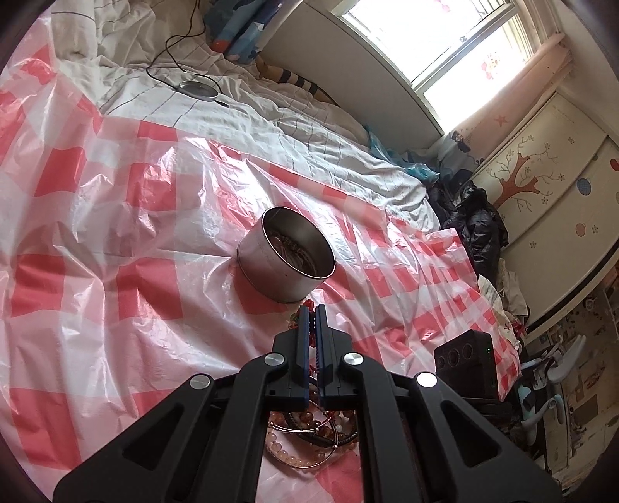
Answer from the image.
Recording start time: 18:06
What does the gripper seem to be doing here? It seems to be handling beaded jewellery, perhaps to move it into or out of the metal cup.
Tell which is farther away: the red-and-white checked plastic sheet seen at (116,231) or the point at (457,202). the point at (457,202)
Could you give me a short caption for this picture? Gripper over beaded bracelets near a metal cup
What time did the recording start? The recording started at 18:06.
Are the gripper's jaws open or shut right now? The jaws look closed, or very nearly so, with their tips close together.
